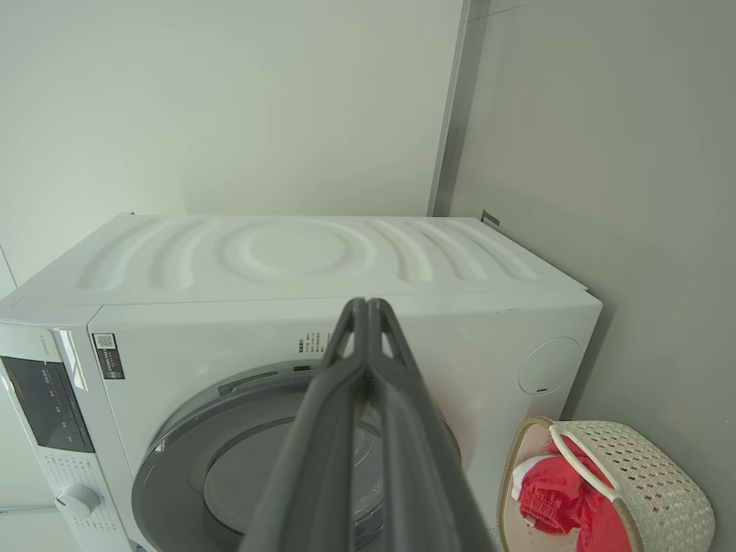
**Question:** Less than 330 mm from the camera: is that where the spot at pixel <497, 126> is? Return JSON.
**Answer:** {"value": false}

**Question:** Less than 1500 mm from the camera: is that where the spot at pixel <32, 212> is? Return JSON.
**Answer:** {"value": true}

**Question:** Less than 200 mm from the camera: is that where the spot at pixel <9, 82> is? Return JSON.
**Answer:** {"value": false}

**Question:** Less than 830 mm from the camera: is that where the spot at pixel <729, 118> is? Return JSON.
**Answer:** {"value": true}

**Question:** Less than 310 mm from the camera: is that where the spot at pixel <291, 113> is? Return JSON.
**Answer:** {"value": false}

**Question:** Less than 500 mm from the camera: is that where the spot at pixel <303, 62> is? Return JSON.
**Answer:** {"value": false}

